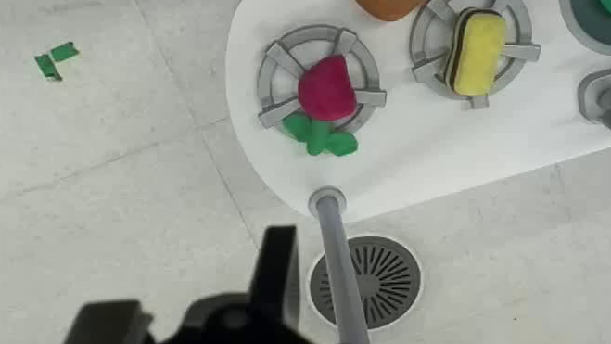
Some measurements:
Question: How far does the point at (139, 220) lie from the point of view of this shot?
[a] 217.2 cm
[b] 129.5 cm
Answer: b

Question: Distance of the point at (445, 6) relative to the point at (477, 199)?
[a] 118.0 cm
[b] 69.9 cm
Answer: b

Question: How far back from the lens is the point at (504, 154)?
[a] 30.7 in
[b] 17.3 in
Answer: a

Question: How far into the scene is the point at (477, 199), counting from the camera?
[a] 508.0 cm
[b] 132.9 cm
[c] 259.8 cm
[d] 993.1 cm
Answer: b

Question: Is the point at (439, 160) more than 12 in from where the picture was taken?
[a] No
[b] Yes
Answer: b

